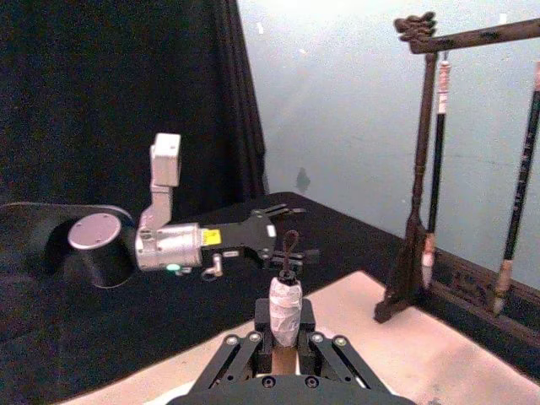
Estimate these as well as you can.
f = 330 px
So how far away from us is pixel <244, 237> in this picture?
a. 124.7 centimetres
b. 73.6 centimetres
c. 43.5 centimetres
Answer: c
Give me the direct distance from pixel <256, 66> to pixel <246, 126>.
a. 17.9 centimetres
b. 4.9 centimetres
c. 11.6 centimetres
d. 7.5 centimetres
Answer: a
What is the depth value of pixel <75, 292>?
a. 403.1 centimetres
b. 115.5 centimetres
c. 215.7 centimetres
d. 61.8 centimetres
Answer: d
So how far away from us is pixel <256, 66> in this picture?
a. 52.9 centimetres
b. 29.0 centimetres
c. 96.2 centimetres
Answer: c
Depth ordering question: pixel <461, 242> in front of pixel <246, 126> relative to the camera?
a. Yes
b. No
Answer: a
